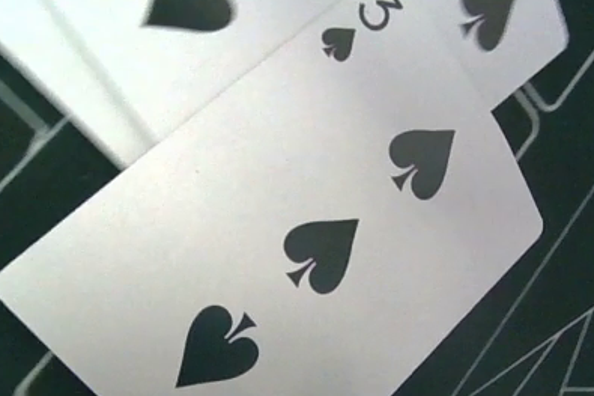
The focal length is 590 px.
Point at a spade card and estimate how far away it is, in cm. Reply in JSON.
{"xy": [260, 279], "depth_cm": 9.9}
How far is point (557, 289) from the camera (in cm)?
12.8
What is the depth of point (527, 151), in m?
0.122
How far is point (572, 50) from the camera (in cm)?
12.5
